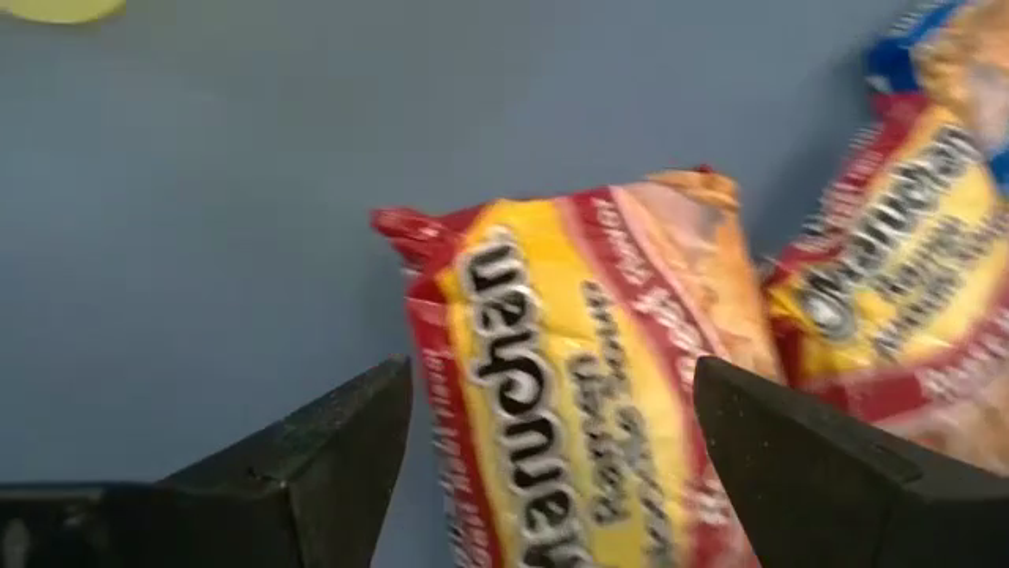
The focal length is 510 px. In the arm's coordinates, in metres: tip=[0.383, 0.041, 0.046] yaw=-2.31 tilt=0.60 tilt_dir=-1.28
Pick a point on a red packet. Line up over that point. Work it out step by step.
Red packet: pixel (584, 379)
Where the gripper would land: (551, 377)
Gap right in the image ≈ 0.007 m
Gap up in the image ≈ 0.000 m
Image right, in the arm's axes = (cos(yaw), sin(yaw)) = (cos(-2.31), sin(-2.31)) = (-0.674, -0.739)
Image up, in the arm's axes = (-sin(yaw), cos(yaw)) = (0.739, -0.674)
Move = gap right × image right + gap up × image up = 0.007 × (-0.674, -0.739) + 0.000 × (0.739, -0.674) = (-0.005, -0.005) m
New position = tip + move = (0.383, 0.041) + (-0.005, -0.005) = (0.378, 0.036) m
Length of the move = √((-0.005)² + (-0.005)²) = 0.007 m
Lined up before the move (within 0.02 m)? 0.007 < 0.02, so yes
